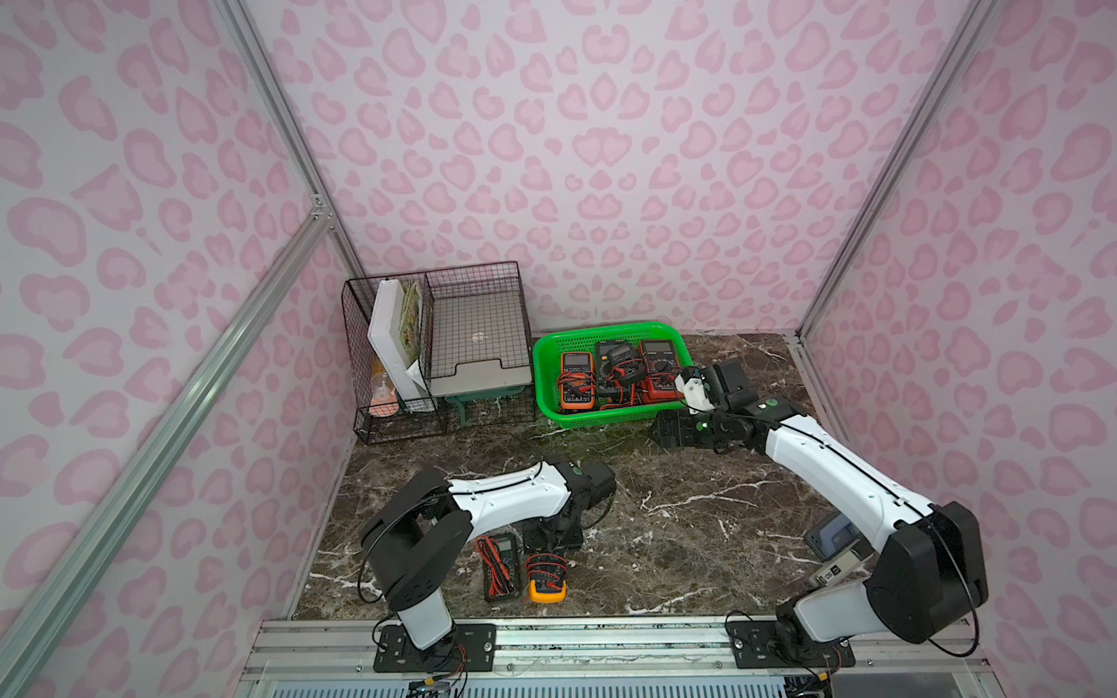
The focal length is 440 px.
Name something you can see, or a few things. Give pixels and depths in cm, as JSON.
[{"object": "black wire basket", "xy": [411, 338], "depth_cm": 97.6}, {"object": "green zippered pouch", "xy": [480, 343], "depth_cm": 93.4}]
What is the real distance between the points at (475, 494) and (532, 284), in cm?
74.0
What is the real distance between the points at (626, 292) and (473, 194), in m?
0.45
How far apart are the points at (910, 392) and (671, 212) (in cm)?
63.2
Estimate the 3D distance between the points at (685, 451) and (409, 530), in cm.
67.3
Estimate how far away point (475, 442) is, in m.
1.02
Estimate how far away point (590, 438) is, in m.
1.02
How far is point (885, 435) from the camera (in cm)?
97.0
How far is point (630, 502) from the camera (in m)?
0.92
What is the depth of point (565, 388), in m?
1.01
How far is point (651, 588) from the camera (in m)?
0.81
